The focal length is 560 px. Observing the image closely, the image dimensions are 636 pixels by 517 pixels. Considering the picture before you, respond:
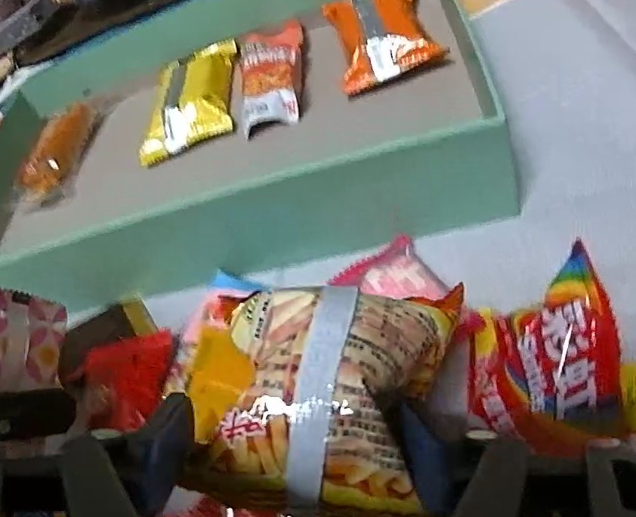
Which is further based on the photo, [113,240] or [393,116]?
[393,116]

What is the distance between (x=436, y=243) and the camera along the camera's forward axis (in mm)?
255

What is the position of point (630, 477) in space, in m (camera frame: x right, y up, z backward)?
(0.050, -0.034, -0.075)

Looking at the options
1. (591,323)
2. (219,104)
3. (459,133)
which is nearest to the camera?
(591,323)

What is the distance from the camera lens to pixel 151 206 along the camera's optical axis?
350 millimetres

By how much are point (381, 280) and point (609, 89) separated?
173mm

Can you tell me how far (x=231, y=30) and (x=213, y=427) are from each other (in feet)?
1.218

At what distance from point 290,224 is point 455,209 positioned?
0.075 metres

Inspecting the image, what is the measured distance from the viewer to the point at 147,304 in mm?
299

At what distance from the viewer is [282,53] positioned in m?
0.387

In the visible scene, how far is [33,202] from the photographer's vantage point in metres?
0.421

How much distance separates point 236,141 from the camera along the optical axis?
357 mm

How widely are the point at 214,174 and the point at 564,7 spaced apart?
257mm

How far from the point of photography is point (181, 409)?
121 mm

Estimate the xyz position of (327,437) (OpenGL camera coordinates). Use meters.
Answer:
(0.002, -0.039, -0.119)

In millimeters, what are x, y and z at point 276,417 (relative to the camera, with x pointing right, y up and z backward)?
(-9, -36, -123)

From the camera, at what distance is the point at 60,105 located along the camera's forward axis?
47.0 cm

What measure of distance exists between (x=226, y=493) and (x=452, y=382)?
0.329ft

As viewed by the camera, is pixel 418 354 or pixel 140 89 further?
pixel 140 89

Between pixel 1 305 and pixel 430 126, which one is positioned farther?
pixel 430 126

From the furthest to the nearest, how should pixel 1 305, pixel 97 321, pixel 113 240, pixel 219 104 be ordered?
pixel 219 104 > pixel 97 321 > pixel 113 240 > pixel 1 305

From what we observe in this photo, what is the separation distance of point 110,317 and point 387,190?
0.557ft

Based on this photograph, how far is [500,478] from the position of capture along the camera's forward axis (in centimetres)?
7.6
